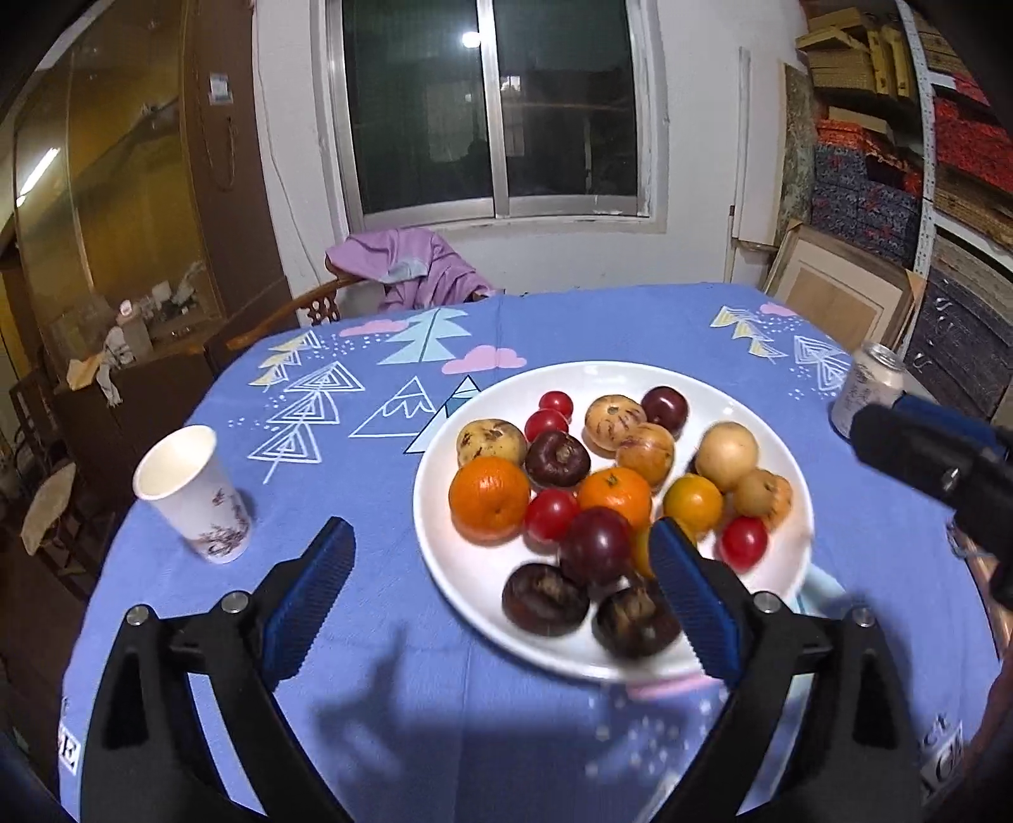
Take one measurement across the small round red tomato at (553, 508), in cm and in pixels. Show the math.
Actual span ≈ 3.2 cm
Endpoints: (533, 539), (566, 490)
Span in the image = √((566 − 533)² + (539 − 490)²) = 59 px
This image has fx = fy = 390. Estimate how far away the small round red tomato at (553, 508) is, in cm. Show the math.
Distance = focal length × actual span ÷ span in the image = 390 × 3.2 ÷ 59 = 21.2 cm
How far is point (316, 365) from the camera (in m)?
0.437
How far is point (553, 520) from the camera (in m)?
0.198
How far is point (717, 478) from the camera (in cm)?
20.5
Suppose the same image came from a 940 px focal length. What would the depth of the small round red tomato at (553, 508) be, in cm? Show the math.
Distance = focal length × actual span ÷ span in the image = 940 × 3.2 ÷ 59 = 51.0 cm
